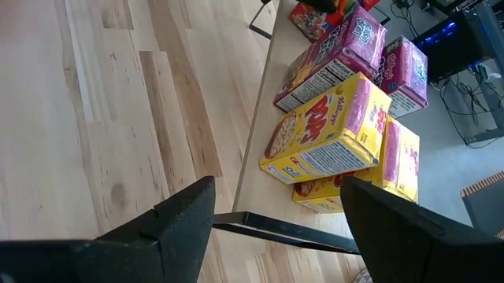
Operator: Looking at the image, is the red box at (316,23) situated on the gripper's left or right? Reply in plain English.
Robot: Right!
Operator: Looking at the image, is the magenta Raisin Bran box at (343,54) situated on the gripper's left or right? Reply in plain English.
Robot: Right!
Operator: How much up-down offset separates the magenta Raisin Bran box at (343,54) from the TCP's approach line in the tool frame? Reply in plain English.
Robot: Shift 49 mm up to line up.
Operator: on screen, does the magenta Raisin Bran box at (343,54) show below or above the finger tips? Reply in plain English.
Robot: In the picture, the magenta Raisin Bran box at (343,54) is above the finger tips.
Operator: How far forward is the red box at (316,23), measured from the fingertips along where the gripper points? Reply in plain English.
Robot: Approx. 312 mm.
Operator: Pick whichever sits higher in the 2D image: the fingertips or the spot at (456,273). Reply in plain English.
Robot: The fingertips are higher in the 2D image.
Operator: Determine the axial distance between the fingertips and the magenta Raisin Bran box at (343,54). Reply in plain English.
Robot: Around 139 mm forward.
